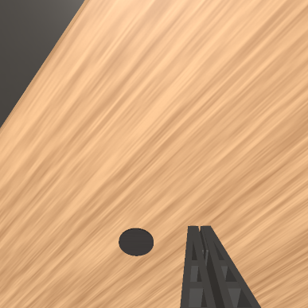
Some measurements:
The tool-frame vertical offset from the gripper line to the coin at (136, 242) comes out to 47 millimetres down.
The approach depth from the fingertips to the coin at (136, 242) is about 45 millimetres.
Relative to the gripper, the coin at (136, 242) is on the left.
